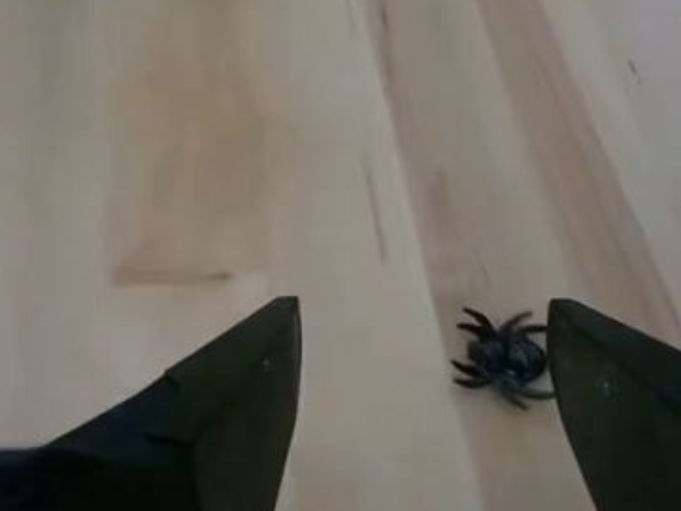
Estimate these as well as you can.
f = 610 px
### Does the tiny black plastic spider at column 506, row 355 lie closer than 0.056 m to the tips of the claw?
No

